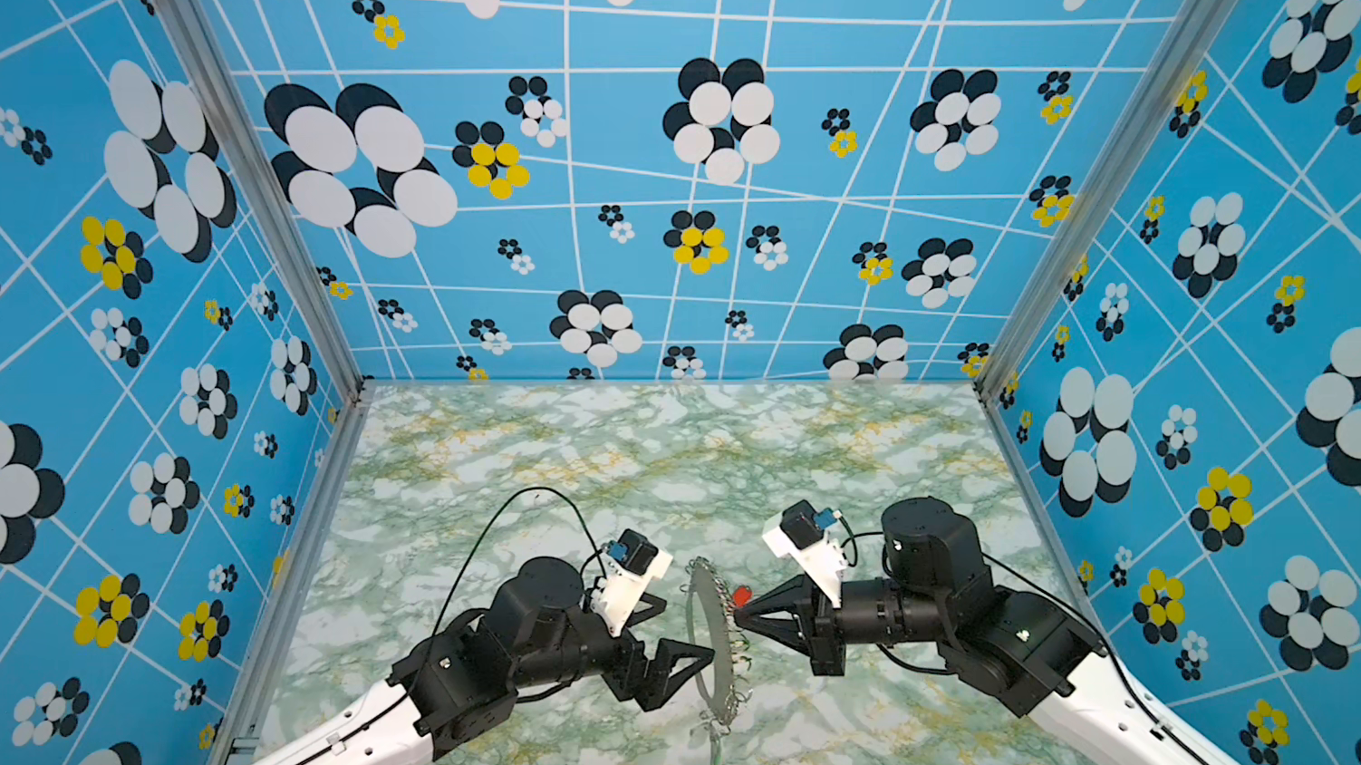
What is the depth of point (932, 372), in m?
1.241
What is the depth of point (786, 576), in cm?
98.2
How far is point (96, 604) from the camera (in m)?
0.689
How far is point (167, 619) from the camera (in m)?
0.791
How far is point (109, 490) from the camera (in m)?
0.706
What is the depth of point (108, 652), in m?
0.693
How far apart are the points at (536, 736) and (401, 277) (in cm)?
73.3
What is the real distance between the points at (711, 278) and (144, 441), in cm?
80.8
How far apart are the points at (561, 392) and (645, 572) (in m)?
0.655
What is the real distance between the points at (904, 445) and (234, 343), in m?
1.042
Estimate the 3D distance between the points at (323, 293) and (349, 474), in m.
0.303
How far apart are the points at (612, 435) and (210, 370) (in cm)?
59.5
